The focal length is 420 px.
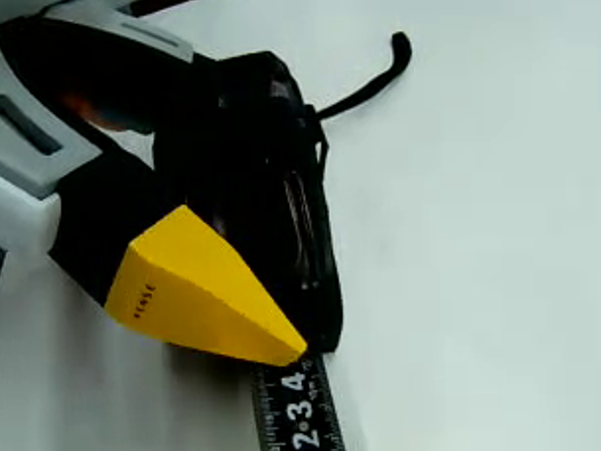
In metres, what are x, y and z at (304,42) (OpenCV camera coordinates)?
(0.002, -0.151, 0.320)

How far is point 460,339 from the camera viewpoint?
0.140m

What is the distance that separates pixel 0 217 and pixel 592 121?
11.25 inches

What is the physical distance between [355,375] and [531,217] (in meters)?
0.106

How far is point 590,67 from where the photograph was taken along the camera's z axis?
0.811 feet

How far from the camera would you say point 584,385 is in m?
0.117

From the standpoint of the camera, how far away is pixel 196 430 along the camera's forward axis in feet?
0.434

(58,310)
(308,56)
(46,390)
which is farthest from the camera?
(308,56)

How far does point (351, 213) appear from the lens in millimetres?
189

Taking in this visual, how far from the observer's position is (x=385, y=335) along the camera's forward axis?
0.147 meters

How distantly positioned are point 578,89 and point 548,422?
0.226m

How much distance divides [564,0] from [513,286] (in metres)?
0.391

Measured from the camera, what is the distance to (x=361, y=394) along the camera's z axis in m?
0.135

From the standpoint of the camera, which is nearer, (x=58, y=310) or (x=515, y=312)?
(x=515, y=312)

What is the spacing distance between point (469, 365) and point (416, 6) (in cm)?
33.2

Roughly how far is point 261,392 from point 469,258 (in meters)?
0.099

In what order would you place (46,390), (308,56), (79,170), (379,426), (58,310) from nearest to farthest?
(79,170)
(379,426)
(46,390)
(58,310)
(308,56)

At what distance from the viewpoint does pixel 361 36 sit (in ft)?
1.023

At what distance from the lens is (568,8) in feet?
1.066

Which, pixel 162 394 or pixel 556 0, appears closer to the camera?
pixel 162 394

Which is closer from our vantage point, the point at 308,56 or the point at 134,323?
the point at 134,323

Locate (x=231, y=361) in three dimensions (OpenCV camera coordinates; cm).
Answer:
(-2.7, 5.1, 15.1)

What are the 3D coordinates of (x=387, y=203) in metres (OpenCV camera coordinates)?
(0.039, -0.010, 0.188)
